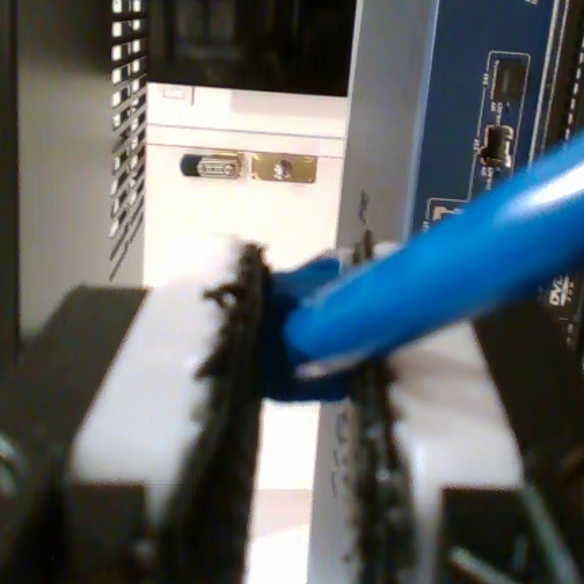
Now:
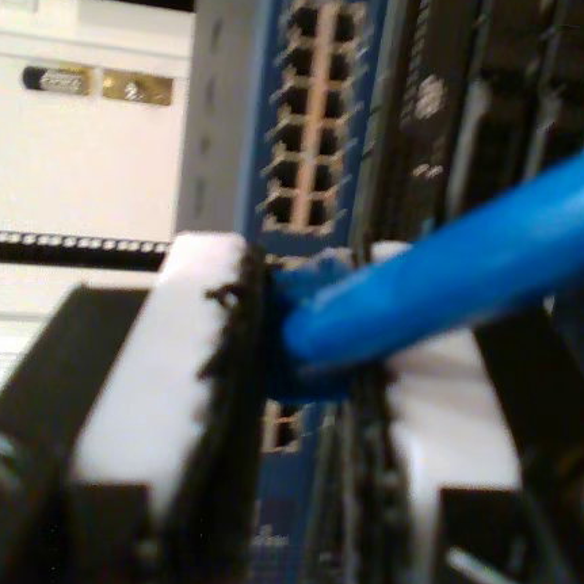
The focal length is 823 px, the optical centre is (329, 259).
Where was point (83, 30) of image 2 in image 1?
[234, 118]
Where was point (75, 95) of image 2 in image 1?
[227, 178]
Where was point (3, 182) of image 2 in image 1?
[163, 261]
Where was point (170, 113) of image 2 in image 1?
[314, 189]
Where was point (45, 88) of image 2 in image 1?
[200, 174]
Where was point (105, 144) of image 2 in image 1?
[254, 222]
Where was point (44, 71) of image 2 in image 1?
[199, 158]
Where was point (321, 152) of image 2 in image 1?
hidden
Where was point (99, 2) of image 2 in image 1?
[248, 91]
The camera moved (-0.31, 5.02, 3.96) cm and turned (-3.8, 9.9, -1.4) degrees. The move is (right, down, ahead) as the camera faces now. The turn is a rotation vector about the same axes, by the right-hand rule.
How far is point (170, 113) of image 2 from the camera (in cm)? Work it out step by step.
Match in image 1: (314, 189)
Lens distortion: small
Without the rotation = (314, 189) rotated by (3.8, -9.9, 1.4) degrees = (172, 130)
Shift in y = 130 - 113 = 17 px
Pixels from centre = 130 - 259 = -129 px
Depth = (focal length * move down - pixels from centre * move ahead) / shift = (823 * 5.02 - (-129) * 3.96) / 17 = (4131.46 - (-510.84)) / 17 = 4642.3 / 17 = 273.1 cm
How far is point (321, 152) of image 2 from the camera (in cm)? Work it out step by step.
Match in image 1: hidden, so can't triangulate
Depth: about 30.8 cm
